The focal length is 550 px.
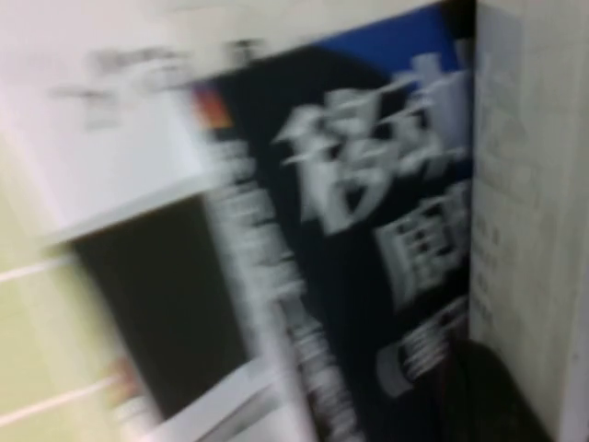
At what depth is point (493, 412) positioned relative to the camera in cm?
8.4

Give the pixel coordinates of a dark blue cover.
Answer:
(369, 230)

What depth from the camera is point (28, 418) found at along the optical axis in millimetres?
180

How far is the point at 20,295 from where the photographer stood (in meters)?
0.175

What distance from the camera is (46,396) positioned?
18.2 cm
